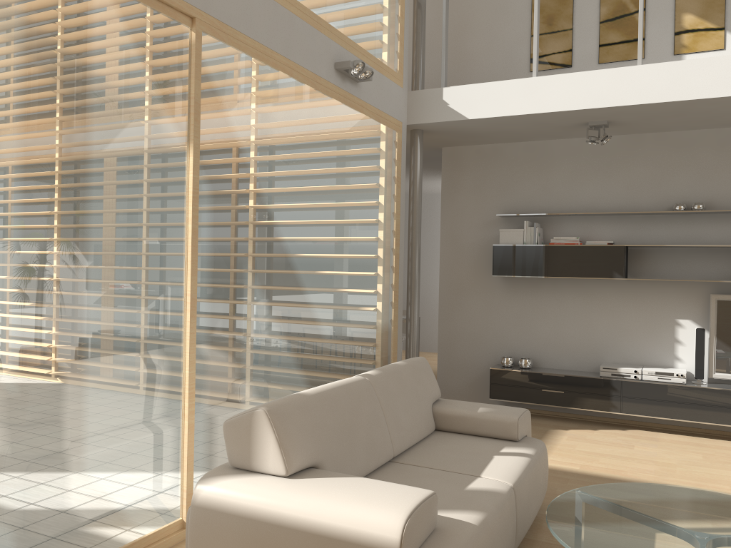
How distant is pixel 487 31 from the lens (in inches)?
255

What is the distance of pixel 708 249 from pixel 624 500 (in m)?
3.53

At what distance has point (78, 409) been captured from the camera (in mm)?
2655

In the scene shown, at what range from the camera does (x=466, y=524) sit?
2.44 m

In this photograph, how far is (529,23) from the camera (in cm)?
630

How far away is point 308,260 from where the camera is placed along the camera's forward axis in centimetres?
424

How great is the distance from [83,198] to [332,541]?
1701 mm

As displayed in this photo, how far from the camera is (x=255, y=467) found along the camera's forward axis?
250 cm

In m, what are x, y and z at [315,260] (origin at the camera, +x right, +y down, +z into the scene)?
(-0.34, -0.09, 4.31)

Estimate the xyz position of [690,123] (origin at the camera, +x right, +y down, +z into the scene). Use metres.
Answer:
(2.77, -1.29, 5.40)

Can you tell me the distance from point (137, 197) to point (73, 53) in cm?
65

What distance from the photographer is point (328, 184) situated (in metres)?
4.46

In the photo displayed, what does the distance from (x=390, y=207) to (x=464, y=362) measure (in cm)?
206

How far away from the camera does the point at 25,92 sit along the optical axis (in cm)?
241

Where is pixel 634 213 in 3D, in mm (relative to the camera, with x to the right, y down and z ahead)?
(2442, -547, 5736)

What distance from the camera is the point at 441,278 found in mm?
6698

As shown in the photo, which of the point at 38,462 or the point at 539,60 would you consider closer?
the point at 38,462

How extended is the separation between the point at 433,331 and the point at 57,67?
876 cm

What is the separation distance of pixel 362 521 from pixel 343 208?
9.29ft

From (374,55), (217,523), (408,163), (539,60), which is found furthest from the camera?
(408,163)

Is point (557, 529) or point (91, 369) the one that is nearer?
point (557, 529)

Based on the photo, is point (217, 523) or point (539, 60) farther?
point (539, 60)

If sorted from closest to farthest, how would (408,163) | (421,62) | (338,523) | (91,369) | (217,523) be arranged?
1. (338,523)
2. (217,523)
3. (91,369)
4. (421,62)
5. (408,163)
